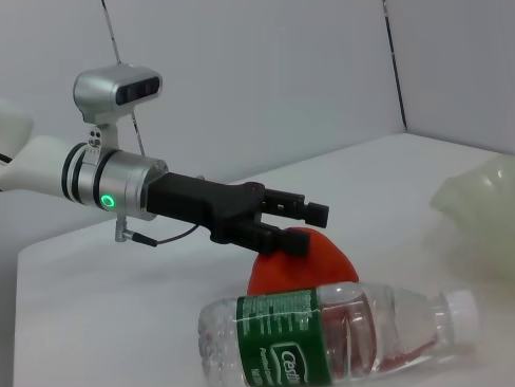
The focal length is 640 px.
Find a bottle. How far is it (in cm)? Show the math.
Pixel: (327, 334)
Opposite edges: (201, 352), (477, 313)
Size in pixels = √((477 − 201)² + (352 − 313)²) = 279 px
True size ≈ 18.2 cm
Distance = focal length × true size ÷ size in pixels = 640 × 18.2 ÷ 279 = 41.7 cm
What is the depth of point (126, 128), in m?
0.889
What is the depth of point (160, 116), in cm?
89.6
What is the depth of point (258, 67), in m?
0.910
